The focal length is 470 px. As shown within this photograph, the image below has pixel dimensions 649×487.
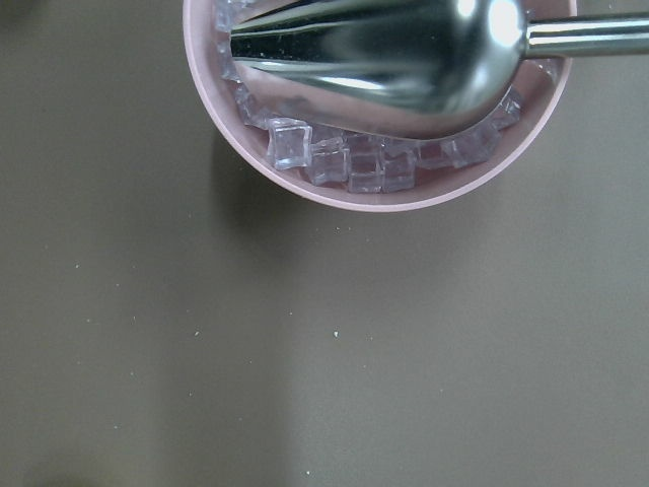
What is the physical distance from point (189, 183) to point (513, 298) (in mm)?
244

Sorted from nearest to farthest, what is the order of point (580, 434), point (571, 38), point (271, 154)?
point (571, 38)
point (271, 154)
point (580, 434)

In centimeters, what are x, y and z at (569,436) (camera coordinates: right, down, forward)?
(17.2, 13.7, 33.0)

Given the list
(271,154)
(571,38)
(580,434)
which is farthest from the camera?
(580,434)

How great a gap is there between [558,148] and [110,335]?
0.345m

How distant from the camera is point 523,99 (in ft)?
0.865

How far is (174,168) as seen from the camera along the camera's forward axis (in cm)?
33.4

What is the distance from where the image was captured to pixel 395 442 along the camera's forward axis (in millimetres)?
331

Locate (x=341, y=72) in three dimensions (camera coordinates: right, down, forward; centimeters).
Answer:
(0.8, -8.7, 24.1)

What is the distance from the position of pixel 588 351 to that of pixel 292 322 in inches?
8.26

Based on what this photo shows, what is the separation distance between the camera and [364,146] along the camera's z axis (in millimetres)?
282

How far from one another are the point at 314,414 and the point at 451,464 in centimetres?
10.3

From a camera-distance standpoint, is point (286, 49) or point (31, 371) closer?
point (286, 49)

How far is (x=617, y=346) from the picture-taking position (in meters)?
0.330

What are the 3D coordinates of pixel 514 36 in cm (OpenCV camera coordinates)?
(8.9, -9.7, 22.1)

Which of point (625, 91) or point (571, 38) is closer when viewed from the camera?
point (571, 38)

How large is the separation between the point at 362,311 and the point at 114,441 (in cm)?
20.0

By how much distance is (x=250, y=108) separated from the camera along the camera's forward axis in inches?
10.61

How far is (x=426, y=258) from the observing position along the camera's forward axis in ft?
1.090

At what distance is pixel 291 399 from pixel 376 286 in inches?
3.94

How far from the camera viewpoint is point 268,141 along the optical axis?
0.890ft

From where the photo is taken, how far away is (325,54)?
239 millimetres
